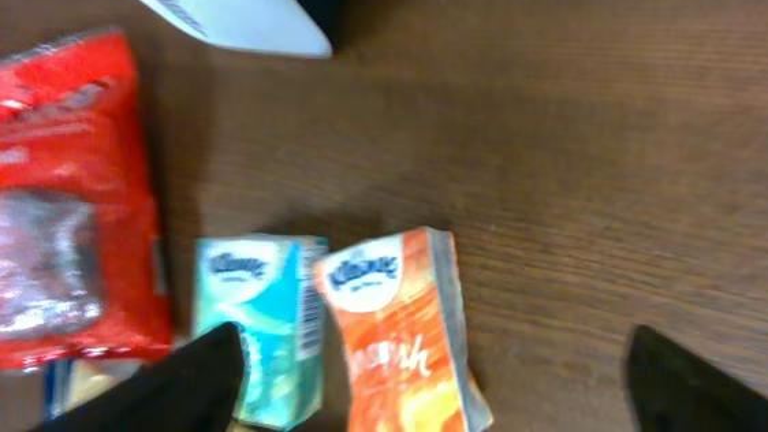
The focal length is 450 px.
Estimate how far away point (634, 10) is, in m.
0.169
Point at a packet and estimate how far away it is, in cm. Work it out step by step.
Location: (84, 300)
Opposite edges: (64, 40), (86, 355)
Apparent span = √((86 − 64)² + (355 − 40)²) = 316 px
Real span ≈ 15.5 cm
Distance = focal length × real span / apparent span = 450 × 15.5 / 316 = 22.1 cm
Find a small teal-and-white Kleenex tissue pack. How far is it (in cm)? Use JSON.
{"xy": [256, 293], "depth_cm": 17.6}
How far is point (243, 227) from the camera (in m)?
0.219
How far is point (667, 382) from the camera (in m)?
0.075
